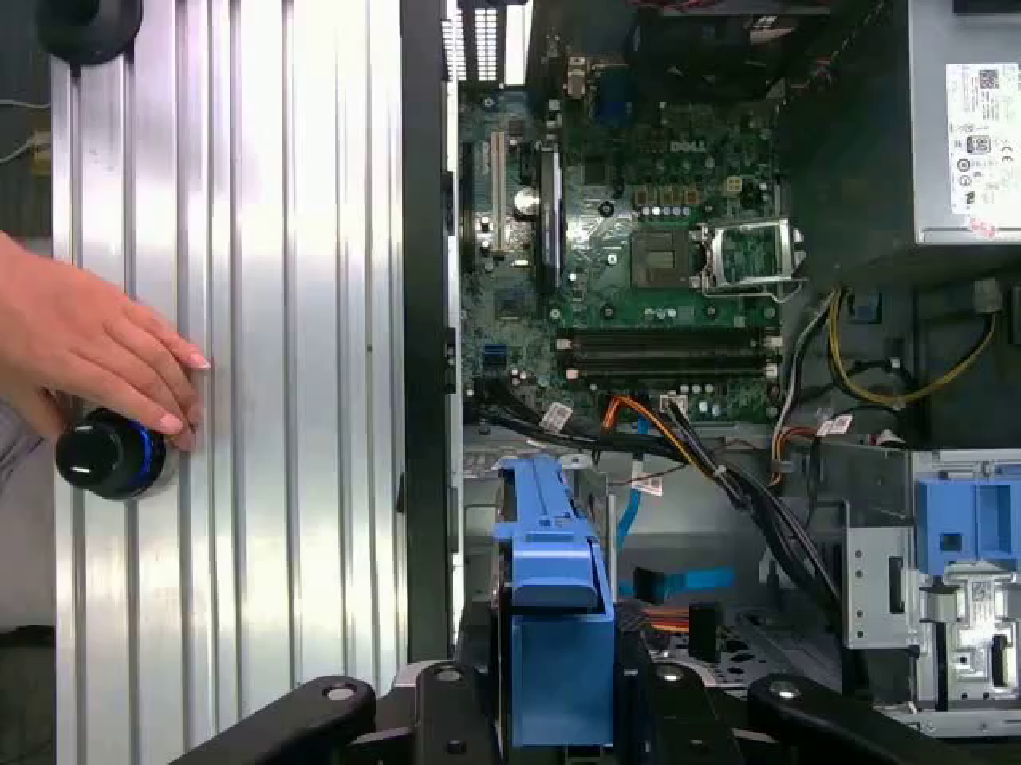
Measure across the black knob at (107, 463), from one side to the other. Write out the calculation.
Actual size ≈ 5.2 cm
Edges: (94, 492), (127, 420)
Apparent size = √((127 - 94)² + (492 - 420)²) = 79 px
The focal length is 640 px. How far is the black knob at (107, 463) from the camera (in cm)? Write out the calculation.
Distance = focal length · actual size / apparent size = 640 · 5.2 / 79 = 42.1 cm
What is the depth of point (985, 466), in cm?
31.0
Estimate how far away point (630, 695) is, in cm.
11.8
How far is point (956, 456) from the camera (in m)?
0.309
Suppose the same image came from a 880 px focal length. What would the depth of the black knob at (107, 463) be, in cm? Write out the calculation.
Distance = focal length · actual size / apparent size = 880 · 5.2 / 79 = 57.9 cm
